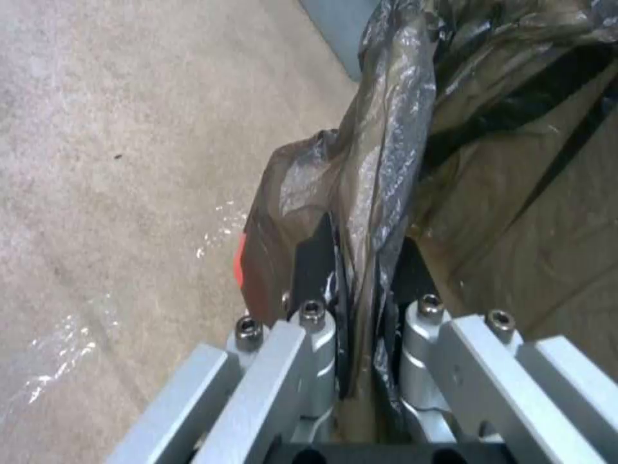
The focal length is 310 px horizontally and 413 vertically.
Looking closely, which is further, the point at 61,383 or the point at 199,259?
the point at 199,259

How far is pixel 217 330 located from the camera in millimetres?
449

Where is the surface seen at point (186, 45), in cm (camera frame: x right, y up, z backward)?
(-23.1, 27.5, -59.4)

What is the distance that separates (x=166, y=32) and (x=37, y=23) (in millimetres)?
188

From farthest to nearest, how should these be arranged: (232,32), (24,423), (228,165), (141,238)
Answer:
1. (232,32)
2. (228,165)
3. (141,238)
4. (24,423)

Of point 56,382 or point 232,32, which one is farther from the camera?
point 232,32

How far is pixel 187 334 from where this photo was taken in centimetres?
42.7

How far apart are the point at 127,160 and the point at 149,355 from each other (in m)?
0.22

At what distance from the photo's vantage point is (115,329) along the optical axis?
1.287 ft

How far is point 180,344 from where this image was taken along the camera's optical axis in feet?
1.37

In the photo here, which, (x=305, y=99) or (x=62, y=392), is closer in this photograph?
(x=62, y=392)

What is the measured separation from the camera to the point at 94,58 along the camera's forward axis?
1.658 ft

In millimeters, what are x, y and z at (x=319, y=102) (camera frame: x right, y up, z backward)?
(25, 229, -705)

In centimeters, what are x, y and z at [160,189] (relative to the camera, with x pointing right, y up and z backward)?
(-22.5, 5.6, -47.9)

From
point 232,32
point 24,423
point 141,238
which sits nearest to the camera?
point 24,423

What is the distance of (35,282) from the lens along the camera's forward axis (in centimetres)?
37.5

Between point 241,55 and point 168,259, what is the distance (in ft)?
1.22

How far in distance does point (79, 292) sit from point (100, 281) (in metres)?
0.02

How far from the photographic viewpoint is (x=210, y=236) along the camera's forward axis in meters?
0.49

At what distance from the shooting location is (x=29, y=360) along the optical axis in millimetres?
349

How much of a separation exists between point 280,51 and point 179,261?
1.444ft

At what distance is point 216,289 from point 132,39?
371 millimetres

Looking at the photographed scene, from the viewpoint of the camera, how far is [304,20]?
0.78 metres
